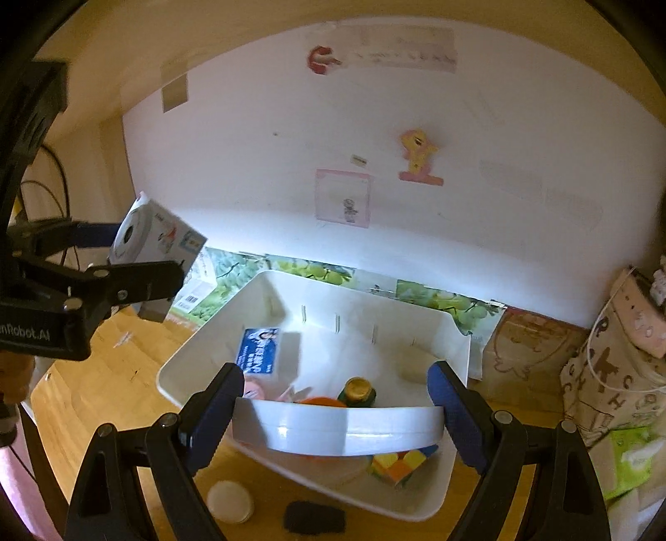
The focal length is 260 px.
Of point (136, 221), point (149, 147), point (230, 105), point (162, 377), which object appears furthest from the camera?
point (149, 147)

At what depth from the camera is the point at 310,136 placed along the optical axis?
0.268 meters

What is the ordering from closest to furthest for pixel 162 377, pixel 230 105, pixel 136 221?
pixel 136 221 → pixel 162 377 → pixel 230 105

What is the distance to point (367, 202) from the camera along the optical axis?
0.967 ft

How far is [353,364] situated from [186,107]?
0.496 metres

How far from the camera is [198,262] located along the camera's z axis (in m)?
0.499

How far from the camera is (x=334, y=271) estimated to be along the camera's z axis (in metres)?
0.371

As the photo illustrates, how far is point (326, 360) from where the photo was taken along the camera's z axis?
360 millimetres

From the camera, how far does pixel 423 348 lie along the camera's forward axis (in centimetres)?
34.3

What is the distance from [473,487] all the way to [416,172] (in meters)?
0.363

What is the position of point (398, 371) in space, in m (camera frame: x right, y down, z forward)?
(0.086, 0.107, 0.339)

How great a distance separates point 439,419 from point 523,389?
1.062 feet

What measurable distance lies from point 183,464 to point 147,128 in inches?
23.34

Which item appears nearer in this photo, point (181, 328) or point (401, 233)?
point (401, 233)

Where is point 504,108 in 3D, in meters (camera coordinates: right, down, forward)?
(0.169, -0.187, 0.166)

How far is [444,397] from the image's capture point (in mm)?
94

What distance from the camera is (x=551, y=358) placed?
0.977ft

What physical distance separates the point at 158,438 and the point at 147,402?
348mm

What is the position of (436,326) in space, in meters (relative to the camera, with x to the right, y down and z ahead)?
(0.131, 0.043, 0.318)

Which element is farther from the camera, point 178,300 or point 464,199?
point 178,300

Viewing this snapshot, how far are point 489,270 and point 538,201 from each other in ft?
0.353

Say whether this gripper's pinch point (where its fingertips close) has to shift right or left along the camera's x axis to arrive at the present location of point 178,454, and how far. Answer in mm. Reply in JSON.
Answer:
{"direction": "left", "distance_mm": 49}

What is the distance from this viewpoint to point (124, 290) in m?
0.079

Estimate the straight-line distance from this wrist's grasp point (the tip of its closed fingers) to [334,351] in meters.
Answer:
0.248

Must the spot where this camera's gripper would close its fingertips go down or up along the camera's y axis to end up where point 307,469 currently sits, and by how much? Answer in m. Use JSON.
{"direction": "down", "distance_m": 0.155}

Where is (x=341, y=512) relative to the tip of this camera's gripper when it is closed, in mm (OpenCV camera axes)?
(4, 176, 54)

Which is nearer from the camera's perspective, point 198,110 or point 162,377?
point 162,377
